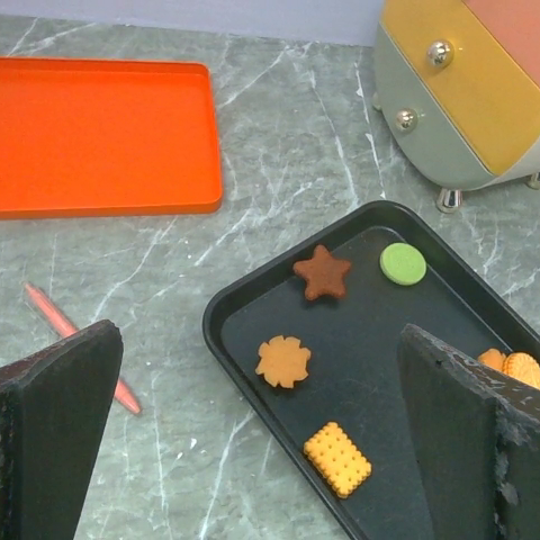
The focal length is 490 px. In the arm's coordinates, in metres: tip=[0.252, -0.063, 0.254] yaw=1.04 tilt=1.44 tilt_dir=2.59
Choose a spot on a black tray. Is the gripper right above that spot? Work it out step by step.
Black tray: at (219, 321)
Going straight down, the gripper lands at: (213, 470)
Error right in the image ≈ -0.005 m
Error up in the image ≈ 0.117 m
Image right, in the arm's axes = (cos(yaw), sin(yaw)) = (cos(1.04), sin(1.04)) = (0.506, 0.862)
Image up, in the arm's axes = (-sin(yaw), cos(yaw)) = (-0.862, 0.506)
Move = error right × image right + error up × image up = -0.005 × (0.506, 0.862) + 0.117 × (-0.862, 0.506) = (-0.103, 0.055) m
Goal = tip + move = (0.252, -0.063) + (-0.103, 0.055) = (0.149, -0.008) m
Distance to move = √((-0.103)² + 0.055²) = 0.117 m
Lined up (within 0.02 m)? 0.117 ≥ 0.02, so no
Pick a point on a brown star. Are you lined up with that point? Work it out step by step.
Brown star: at (322, 272)
Going straight down, the gripper lands at: (213, 470)
Error right in the image ≈ 0.081 m
Error up in the image ≈ 0.165 m
Image right, in the arm's axes = (cos(yaw), sin(yaw)) = (cos(1.04), sin(1.04)) = (0.506, 0.862)
Image up, in the arm's axes = (-sin(yaw), cos(yaw)) = (-0.862, 0.506)
Move = error right × image right + error up × image up = 0.081 × (0.506, 0.862) + 0.165 × (-0.862, 0.506) = (-0.101, 0.153) m
Goal = tip + move = (0.252, -0.063) + (-0.101, 0.153) = (0.151, 0.090) m
Distance to move = √((-0.101)² + 0.153²) = 0.183 m
Lined up (within 0.02 m)? 0.183 ≥ 0.02, so no
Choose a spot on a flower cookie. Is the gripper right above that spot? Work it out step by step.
Flower cookie: at (282, 362)
Going straight down, the gripper lands at: (213, 470)
Error right in the image ≈ 0.048 m
Error up in the image ≈ 0.080 m
Image right, in the arm's axes = (cos(yaw), sin(yaw)) = (cos(1.04), sin(1.04)) = (0.506, 0.862)
Image up, in the arm's axes = (-sin(yaw), cos(yaw)) = (-0.862, 0.506)
Move = error right × image right + error up × image up = 0.048 × (0.506, 0.862) + 0.080 × (-0.862, 0.506) = (-0.045, 0.082) m
Goal = tip + move = (0.252, -0.063) + (-0.045, 0.082) = (0.207, 0.019) m
Distance to move = √((-0.045)² + 0.082²) = 0.094 m
Lined up (within 0.02 m)? 0.094 ≥ 0.02, so no
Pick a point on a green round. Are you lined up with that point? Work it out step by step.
Green round: at (403, 264)
Going straight down, the gripper lands at: (213, 470)
Error right in the image ≈ 0.162 m
Error up in the image ≈ 0.187 m
Image right, in the arm's axes = (cos(yaw), sin(yaw)) = (cos(1.04), sin(1.04)) = (0.506, 0.862)
Image up, in the arm's axes = (-sin(yaw), cos(yaw)) = (-0.862, 0.506)
Move = error right × image right + error up × image up = 0.162 × (0.506, 0.862) + 0.187 × (-0.862, 0.506) = (-0.079, 0.234) m
Goal = tip + move = (0.252, -0.063) + (-0.079, 0.234) = (0.173, 0.171) m
Distance to move = √((-0.079)² + 0.234²) = 0.247 m
Lined up (within 0.02 m)? 0.247 ≥ 0.02, so no
